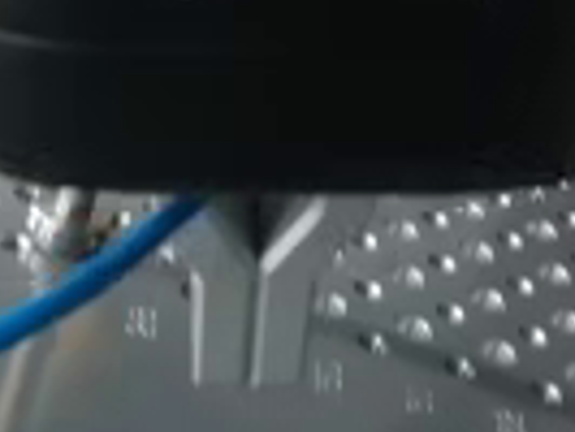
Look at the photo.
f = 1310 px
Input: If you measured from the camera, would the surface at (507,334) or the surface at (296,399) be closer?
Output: the surface at (296,399)
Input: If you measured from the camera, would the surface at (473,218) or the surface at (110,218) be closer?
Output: the surface at (110,218)
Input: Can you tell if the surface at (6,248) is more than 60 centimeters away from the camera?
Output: no
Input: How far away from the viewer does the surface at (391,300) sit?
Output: 30.1 centimeters
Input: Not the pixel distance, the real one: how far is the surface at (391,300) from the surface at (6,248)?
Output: 8.9 centimeters
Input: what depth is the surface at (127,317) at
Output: 26.3 centimeters
